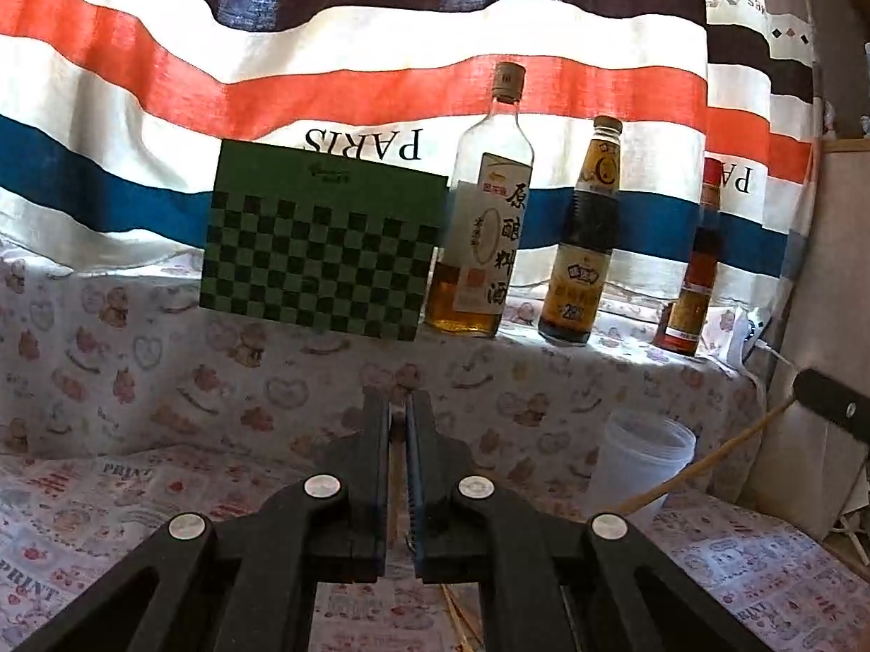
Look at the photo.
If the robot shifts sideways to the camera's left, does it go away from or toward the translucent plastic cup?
away from

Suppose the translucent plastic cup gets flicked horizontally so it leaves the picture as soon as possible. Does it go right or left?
right

